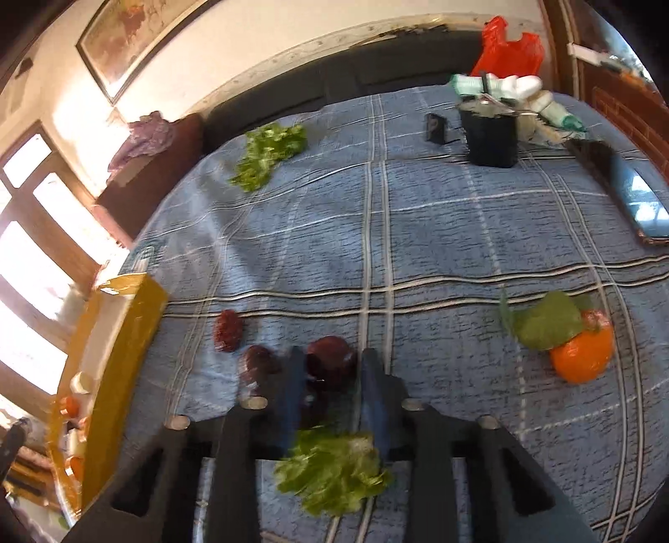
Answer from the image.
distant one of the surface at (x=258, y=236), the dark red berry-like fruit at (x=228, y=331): The surface at (x=258, y=236)
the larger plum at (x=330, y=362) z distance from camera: 12.1cm
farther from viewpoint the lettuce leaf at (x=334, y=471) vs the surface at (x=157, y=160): The surface at (x=157, y=160)
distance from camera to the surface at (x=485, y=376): 10.4cm
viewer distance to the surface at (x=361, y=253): 17.7cm
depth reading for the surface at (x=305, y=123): 39.4cm
